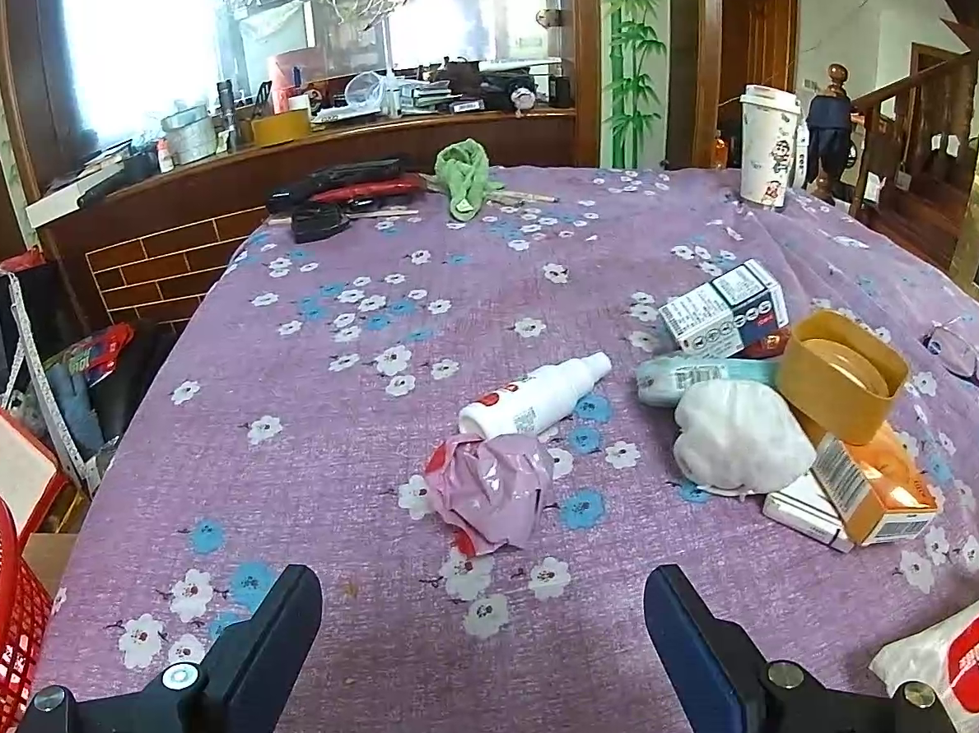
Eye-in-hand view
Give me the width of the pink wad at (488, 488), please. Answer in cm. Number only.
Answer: 5.1
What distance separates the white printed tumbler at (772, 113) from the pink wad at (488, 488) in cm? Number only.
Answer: 67.4
